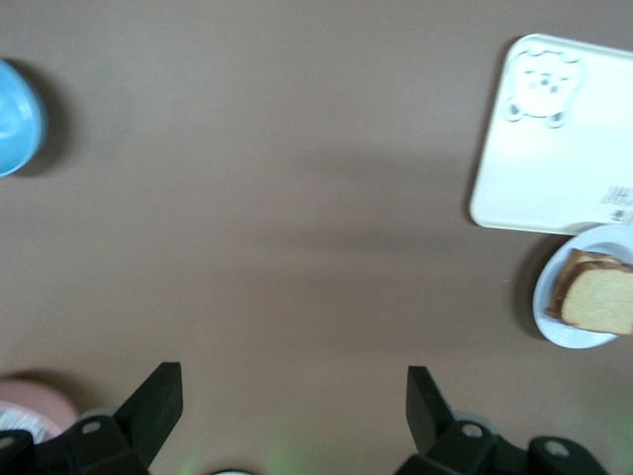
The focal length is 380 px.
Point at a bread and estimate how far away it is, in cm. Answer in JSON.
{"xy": [596, 304], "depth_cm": 57.6}
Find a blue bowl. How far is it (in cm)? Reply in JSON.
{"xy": [23, 118], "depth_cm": 43.4}
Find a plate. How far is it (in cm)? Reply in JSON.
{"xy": [611, 239], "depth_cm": 59.4}
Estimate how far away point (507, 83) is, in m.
0.523
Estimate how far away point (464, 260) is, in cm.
59.5
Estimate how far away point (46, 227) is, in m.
0.486
